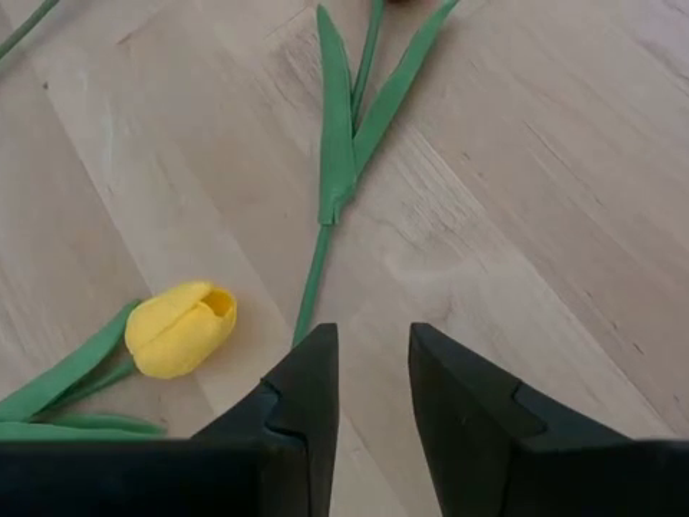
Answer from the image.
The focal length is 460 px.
Prompt: Hey, how wide's the yellow tulip at (183, 322) in inches?
Response: 1.2 inches, roughly.

Prompt: Kindly provide the distance between the yellow tulip at (183, 322) and the thin green stem at (368, 50). Use inches.
Response: Looks like 5.7 inches.

Prompt: Compute the real length of the yellow tulip at (183, 322). Use inches.
Response: About 1.7 inches.

Prompt: What's the camera depth reading for the yellow tulip at (183, 322) in inches?
Response: It's roughly 6.6 inches from the lens.

